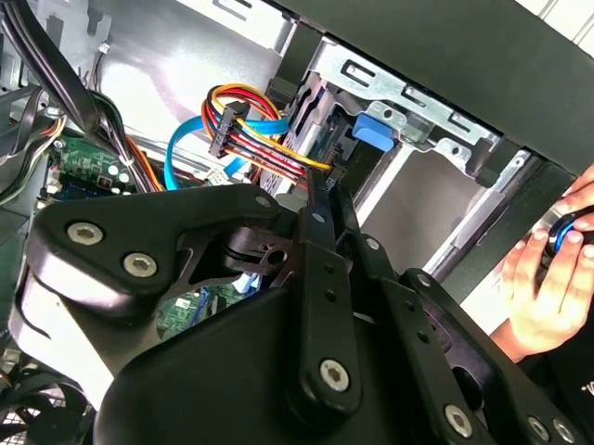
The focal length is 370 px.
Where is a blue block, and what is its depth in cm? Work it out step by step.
Position in the image: (376, 130)
Opposite edges: (354, 123), (395, 142)
Size in pixels = √((395 − 354)² + (142 − 123)²) = 45 px
Real size ≈ 1.8 cm
Depth = focal length × real size ÷ size in pixels = 370 × 1.8 ÷ 45 = 14.8 cm
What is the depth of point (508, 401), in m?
0.083
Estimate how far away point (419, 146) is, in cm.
15.6
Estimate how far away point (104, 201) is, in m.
0.081
